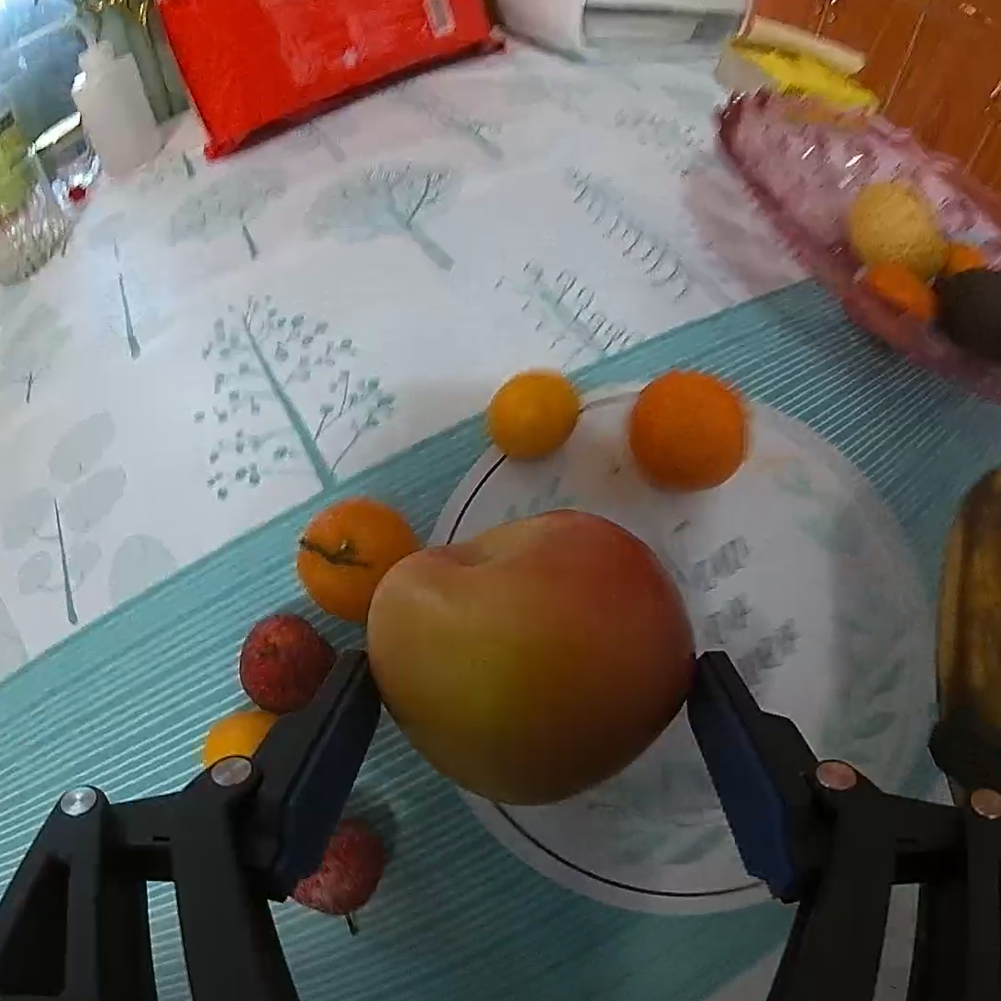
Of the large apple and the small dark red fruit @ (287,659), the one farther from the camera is the small dark red fruit.
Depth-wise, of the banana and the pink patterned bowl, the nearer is the banana.
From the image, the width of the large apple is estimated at 6 centimeters.
